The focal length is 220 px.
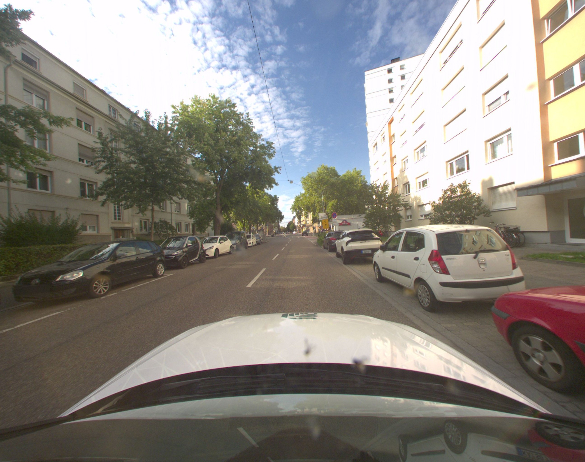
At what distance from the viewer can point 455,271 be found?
3.70 metres

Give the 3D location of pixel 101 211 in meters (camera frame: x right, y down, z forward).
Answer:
(-18.37, -1.68, 20.59)

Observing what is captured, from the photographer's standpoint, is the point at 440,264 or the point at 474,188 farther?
the point at 474,188

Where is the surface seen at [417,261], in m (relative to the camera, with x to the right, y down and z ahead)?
(2.32, 0.60, 4.21)

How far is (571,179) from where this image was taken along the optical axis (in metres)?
7.79

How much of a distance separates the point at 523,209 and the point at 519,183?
1308mm

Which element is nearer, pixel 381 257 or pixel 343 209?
pixel 381 257

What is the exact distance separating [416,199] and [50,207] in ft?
101

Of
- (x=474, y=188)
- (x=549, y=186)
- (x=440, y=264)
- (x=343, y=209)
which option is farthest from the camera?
(x=343, y=209)

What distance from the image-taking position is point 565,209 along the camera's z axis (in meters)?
9.65

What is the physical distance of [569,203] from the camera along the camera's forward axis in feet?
31.7

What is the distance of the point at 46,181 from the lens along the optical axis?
55.0ft

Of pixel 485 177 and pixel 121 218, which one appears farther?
pixel 121 218

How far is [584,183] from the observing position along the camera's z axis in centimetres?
773

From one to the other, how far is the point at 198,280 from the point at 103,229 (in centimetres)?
2047

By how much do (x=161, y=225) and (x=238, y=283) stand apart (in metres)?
23.8

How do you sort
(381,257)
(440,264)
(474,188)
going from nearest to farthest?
(440,264), (381,257), (474,188)

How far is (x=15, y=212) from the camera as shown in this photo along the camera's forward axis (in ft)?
47.1

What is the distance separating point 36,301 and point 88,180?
1948 cm

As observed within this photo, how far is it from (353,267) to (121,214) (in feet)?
84.3

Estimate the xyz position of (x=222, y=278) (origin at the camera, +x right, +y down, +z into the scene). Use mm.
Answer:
(-2534, 1634, 7463)

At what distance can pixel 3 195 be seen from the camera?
45.2 ft

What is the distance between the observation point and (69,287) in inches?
200
